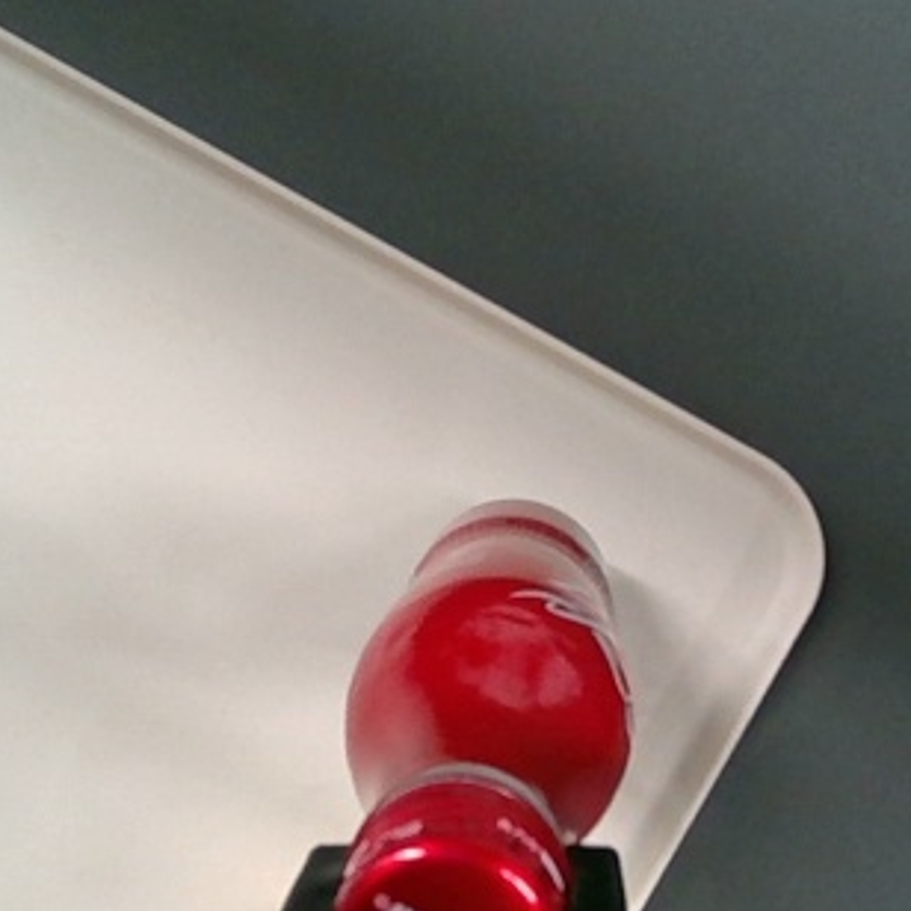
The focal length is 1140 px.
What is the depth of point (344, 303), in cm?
36.0
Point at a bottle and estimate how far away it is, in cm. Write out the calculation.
Pixel: (489, 696)
Endpoints: (349, 765), (618, 781)
Span in pixels = sqrt((618 - 349)**2 + (781 - 765)**2) = 269 px
Physical span ~ 4.5 cm
Distance = focal length * physical span / span in pixels = 1140 * 4.5 / 269 = 19.1 cm
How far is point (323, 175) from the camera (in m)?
0.362
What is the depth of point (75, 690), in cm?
35.9
